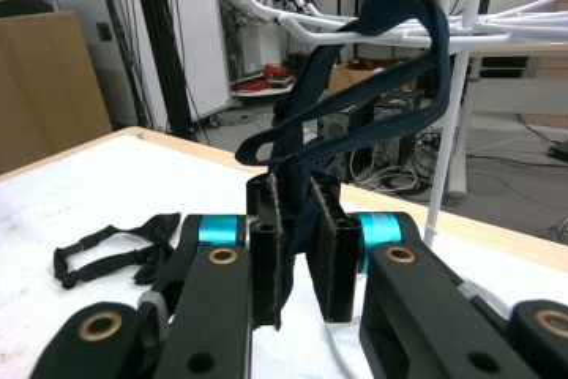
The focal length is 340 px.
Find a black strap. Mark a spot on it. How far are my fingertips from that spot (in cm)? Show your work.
Where the fingertips would meet: at (281, 208), depth ≈ 11.2 cm
Black strap: at (155, 232), depth ≈ 36.6 cm
Ahead = object depth − fingertip depth = 36.6 − 11.2 = 25.4 cm
Right of the fingertips ≈ -11.5 cm
Down from the fingertips ≈ 4.1 cm
Straight-line distance = √(ahead² + right² + down²) = √(25.4² + (-11.5)² + 4.1²) = 28.2 cm
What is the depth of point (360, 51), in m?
3.004
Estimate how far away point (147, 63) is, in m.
1.525
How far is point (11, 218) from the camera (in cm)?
45.5
